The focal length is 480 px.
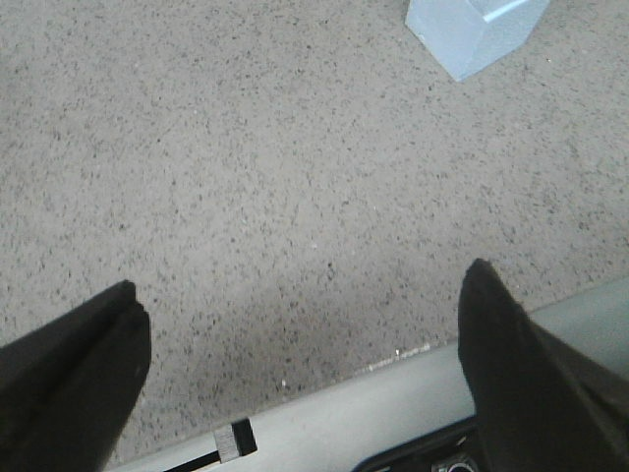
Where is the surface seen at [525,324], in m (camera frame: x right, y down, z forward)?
(0.037, 0.019, 0.085)

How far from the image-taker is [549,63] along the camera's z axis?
1.107 feet

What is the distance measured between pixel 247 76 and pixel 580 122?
22.5cm

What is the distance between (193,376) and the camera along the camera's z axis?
0.872 feet

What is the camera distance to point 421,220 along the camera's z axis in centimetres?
29.8

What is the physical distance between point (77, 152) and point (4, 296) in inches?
3.81

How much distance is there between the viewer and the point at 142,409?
0.260m

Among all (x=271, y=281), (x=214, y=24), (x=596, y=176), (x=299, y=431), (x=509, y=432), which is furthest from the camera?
(x=214, y=24)

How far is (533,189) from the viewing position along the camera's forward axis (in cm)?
30.5

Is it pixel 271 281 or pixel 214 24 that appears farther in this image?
pixel 214 24

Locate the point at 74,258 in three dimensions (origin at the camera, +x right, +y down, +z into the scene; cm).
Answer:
(-14.4, 2.6, 28.9)

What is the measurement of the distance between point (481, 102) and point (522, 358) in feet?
0.898

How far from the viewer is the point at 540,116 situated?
32.3 centimetres

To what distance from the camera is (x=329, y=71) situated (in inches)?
13.22

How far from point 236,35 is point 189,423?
25.5 centimetres

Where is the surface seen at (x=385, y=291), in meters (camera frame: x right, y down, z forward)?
(0.041, 0.045, 0.282)

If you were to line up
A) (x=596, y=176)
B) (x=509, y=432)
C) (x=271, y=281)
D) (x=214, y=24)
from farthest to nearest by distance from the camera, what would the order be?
(x=214, y=24), (x=596, y=176), (x=271, y=281), (x=509, y=432)

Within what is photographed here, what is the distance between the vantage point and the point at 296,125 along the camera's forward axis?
0.321 meters

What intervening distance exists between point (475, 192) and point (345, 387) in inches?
5.63

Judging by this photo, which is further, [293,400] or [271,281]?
[271,281]

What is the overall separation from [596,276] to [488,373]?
0.232 m

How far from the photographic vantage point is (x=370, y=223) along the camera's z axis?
297 millimetres

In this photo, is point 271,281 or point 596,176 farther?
point 596,176
